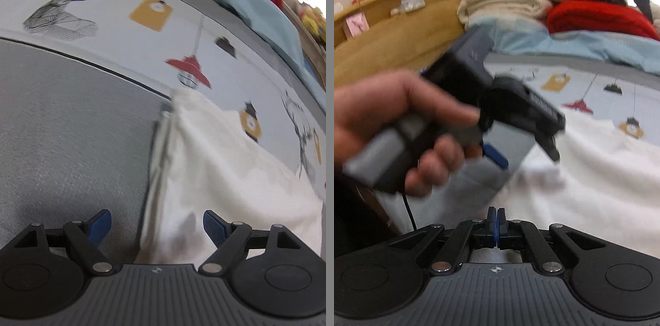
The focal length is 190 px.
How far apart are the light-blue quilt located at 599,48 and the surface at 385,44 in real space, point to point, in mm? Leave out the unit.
1061
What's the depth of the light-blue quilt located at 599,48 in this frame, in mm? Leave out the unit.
589
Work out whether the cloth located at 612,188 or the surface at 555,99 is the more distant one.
surface at 555,99
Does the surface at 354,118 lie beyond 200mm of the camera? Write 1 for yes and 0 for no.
0
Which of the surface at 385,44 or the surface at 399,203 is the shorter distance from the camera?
surface at 399,203
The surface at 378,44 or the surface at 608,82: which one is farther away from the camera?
surface at 378,44
